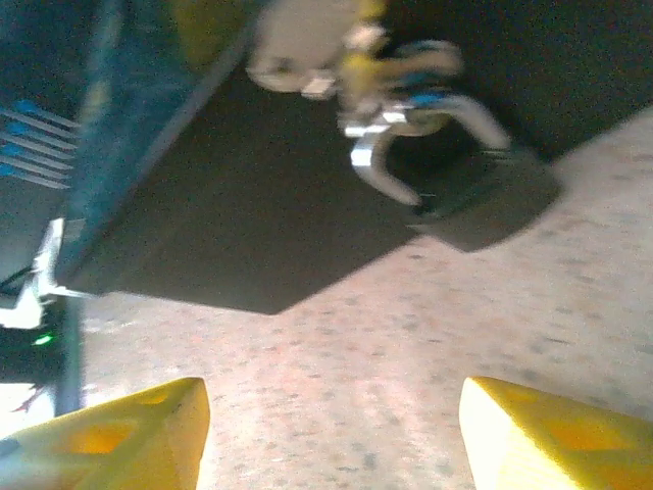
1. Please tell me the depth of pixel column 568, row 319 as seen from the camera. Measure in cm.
9.6 centimetres
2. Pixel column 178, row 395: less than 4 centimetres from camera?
no
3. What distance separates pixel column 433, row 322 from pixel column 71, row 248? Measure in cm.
10.8 centimetres
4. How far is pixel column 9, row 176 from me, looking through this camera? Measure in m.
0.604 metres
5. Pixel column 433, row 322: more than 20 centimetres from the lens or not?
no
